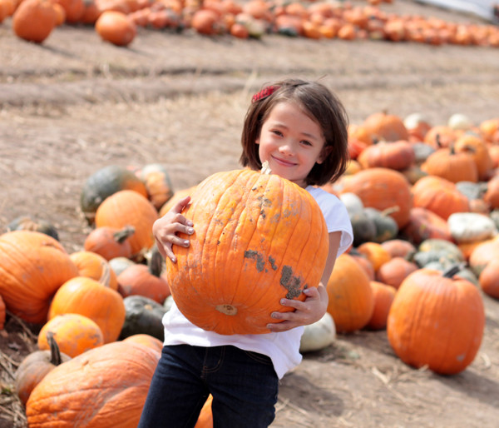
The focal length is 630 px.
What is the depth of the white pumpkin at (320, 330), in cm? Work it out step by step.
Endpoints: (299, 348), (334, 324)
Real size ≈ 33.0 cm
Apparent size = √((334 - 299)² + (348 - 324)²) = 42 px
Depth = focal length · real size / apparent size = 630 · 33.0 / 42 = 495.0 cm
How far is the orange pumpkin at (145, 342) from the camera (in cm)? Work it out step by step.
Endpoints: (124, 338), (161, 350)
Real size ≈ 22.9 cm
Apparent size = √((161 - 124)² + (350 - 338)²) = 39 px
Depth = focal length · real size / apparent size = 630 · 22.9 / 39 = 369.9 cm
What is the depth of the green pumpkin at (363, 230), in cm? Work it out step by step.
Endpoints: (363, 210), (363, 243)
Real size ≈ 34.6 cm
Apparent size = 243 - 210 = 33 px
Depth = focal length · real size / apparent size = 630 · 34.6 / 33 = 660.5 cm
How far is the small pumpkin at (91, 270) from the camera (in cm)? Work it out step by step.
Endpoints: (69, 257), (116, 276)
Real size ≈ 37.0 cm
Apparent size = √((116 - 69)² + (276 - 257)²) = 51 px
Depth = focal length · real size / apparent size = 630 · 37.0 / 51 = 457.1 cm
